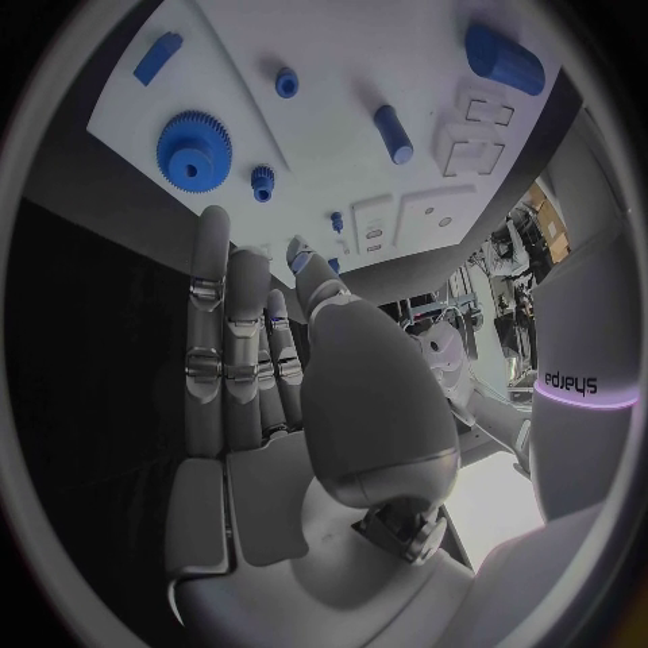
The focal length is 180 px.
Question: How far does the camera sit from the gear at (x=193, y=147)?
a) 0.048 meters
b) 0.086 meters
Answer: b) 0.086 meters

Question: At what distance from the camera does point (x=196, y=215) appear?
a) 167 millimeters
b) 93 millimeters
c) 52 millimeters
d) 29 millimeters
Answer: a) 167 millimeters

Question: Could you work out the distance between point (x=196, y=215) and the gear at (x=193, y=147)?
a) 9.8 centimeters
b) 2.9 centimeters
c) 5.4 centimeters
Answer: a) 9.8 centimeters

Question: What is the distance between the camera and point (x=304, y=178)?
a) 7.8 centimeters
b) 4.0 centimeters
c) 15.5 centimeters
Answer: c) 15.5 centimeters

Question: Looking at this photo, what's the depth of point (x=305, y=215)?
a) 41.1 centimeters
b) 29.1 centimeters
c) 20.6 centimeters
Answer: c) 20.6 centimeters

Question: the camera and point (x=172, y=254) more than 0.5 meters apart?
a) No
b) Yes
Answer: a) No

